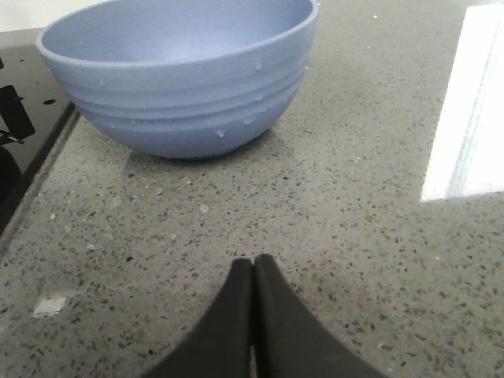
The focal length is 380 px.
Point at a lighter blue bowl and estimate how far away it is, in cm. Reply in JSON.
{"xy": [184, 79], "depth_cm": 15.9}
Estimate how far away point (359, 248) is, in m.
0.168
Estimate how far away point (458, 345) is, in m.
0.132
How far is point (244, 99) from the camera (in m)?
0.177
